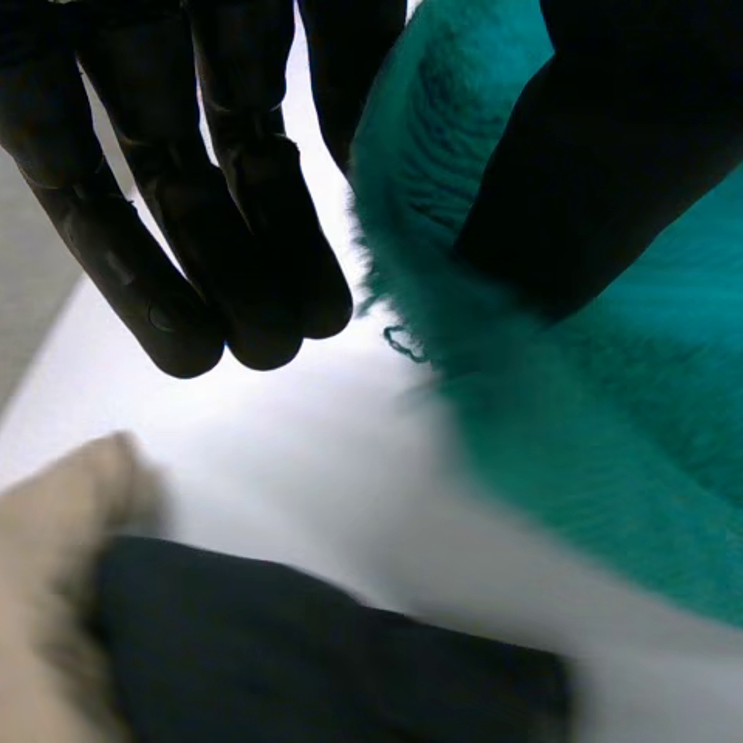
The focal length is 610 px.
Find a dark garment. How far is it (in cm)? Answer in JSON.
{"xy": [231, 649], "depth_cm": 21.3}
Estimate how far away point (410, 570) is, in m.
0.252
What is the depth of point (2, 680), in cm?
20.3
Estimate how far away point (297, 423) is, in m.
0.328
